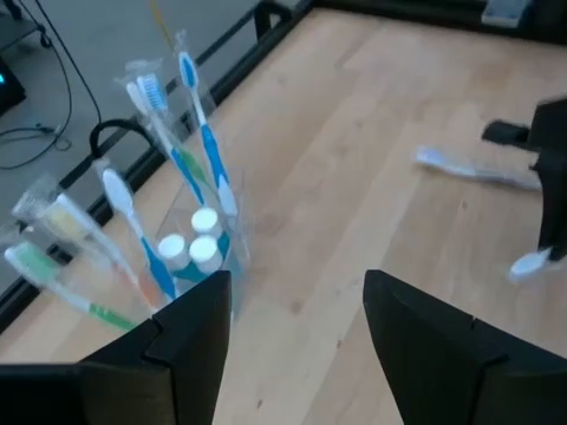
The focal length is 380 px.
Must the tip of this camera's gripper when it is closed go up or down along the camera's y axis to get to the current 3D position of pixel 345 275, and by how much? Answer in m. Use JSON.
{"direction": "down", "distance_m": 0.042}

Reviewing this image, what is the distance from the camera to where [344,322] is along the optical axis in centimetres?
35.2

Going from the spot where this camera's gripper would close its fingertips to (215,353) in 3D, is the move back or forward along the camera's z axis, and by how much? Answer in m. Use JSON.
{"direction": "back", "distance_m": 0.025}

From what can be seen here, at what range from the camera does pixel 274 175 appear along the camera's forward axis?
0.467 meters

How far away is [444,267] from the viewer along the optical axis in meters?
0.377

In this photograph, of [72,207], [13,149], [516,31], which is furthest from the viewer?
[13,149]

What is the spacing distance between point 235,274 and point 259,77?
1.142 feet

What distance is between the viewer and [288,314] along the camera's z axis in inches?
14.17

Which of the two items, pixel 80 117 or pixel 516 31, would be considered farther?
pixel 80 117

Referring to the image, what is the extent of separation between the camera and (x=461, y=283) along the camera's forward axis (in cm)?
36.6

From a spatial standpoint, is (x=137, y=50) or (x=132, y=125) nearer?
(x=132, y=125)

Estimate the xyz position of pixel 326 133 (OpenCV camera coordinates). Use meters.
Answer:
(0.055, -0.102, 0.502)

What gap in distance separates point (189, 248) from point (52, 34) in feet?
9.854

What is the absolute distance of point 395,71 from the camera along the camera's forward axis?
1.871ft

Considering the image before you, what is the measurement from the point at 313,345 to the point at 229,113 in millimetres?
344

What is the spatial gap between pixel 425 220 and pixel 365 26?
0.400 metres

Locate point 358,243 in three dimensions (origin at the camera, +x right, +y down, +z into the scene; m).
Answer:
(0.077, 0.032, 0.400)

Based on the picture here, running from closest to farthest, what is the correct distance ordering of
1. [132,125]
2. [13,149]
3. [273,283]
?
[273,283]
[132,125]
[13,149]

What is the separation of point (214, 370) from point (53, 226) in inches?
7.63

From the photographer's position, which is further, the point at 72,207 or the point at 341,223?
the point at 341,223

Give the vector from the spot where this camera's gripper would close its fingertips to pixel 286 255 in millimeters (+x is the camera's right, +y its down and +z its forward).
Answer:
(-1, 25, 289)

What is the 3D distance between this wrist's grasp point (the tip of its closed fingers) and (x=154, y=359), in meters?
0.057

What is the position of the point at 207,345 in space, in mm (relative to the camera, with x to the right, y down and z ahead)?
(-16, 28, 78)

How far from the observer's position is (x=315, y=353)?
33.6 cm

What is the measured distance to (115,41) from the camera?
95.10 inches

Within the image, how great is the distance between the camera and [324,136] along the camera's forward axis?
501mm

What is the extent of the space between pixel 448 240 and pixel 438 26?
410mm
